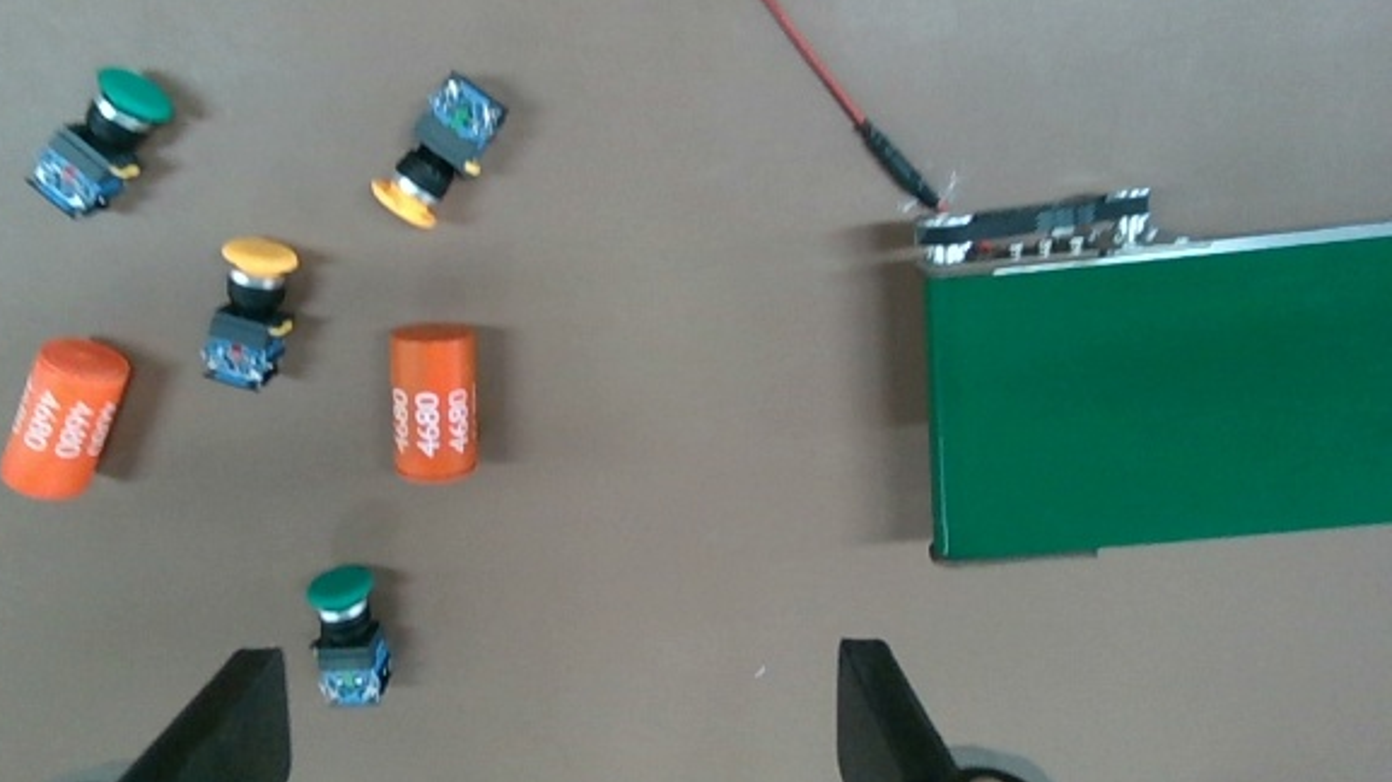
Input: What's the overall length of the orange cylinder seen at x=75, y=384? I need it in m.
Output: 0.090 meters
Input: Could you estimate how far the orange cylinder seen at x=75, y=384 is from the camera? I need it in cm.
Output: 50.4 centimeters
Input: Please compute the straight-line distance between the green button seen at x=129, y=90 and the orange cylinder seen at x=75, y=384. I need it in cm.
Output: 16.1 centimeters
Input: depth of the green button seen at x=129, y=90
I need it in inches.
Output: 19.1 inches
